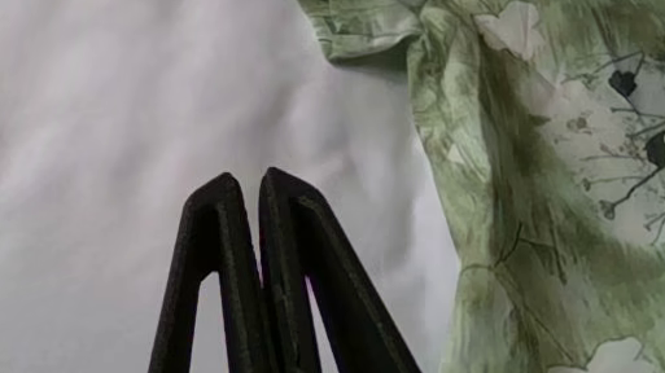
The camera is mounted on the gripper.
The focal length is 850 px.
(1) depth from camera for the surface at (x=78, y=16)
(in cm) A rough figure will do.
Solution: 43
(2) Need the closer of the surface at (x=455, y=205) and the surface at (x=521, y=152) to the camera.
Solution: surface at (x=455, y=205)
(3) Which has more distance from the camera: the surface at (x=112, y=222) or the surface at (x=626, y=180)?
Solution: surface at (x=626, y=180)
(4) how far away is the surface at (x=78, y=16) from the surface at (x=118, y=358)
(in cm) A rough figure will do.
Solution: 20
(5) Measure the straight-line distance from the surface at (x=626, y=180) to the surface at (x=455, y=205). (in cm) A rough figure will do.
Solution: 11
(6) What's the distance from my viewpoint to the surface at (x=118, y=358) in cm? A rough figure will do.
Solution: 31
